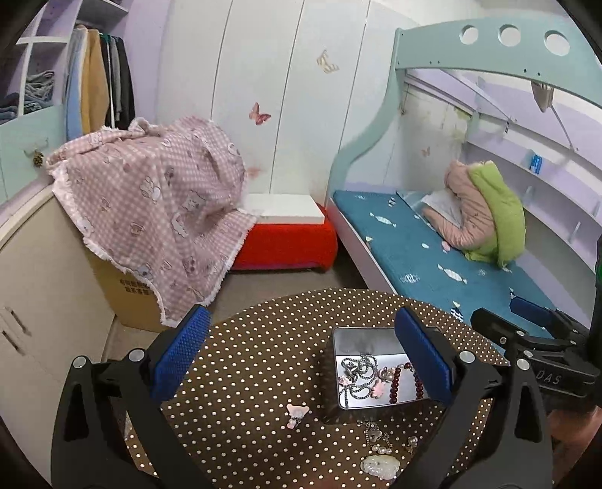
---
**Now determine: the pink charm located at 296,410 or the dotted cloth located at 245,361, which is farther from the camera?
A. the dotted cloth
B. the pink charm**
A

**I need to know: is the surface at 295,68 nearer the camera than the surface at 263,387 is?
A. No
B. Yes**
A

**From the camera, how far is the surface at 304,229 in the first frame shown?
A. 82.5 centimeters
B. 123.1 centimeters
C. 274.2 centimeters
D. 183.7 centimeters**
B

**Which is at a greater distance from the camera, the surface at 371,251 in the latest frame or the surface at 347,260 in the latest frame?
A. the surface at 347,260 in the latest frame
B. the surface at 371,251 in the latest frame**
A

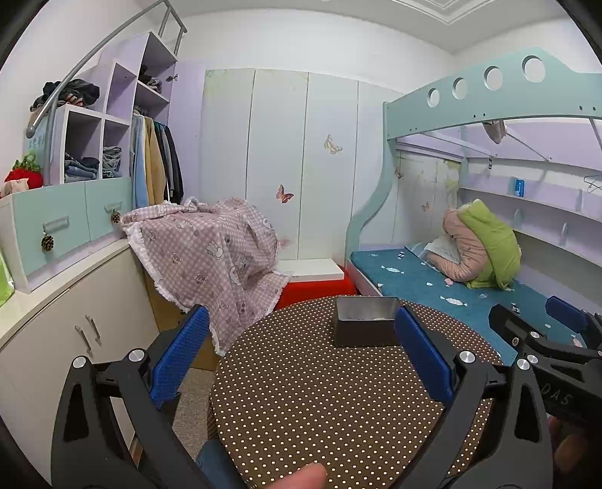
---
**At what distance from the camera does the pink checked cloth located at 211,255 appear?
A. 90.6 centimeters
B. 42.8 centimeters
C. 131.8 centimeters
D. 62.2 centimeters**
A

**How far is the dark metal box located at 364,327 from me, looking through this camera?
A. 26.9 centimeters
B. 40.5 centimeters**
B

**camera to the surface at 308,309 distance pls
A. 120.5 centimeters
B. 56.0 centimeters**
B

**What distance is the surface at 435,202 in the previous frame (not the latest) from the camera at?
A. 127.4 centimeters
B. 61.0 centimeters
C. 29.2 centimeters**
A

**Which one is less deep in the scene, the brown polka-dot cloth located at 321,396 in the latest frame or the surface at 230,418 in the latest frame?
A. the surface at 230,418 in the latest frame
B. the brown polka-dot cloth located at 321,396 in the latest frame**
A

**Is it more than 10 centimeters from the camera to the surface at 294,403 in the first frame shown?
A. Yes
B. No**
A

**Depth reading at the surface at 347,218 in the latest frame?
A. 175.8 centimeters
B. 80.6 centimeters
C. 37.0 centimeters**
A

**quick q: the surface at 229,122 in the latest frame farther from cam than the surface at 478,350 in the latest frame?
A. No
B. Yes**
B

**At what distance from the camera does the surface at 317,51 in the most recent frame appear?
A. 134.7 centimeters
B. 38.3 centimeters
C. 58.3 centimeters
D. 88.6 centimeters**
A

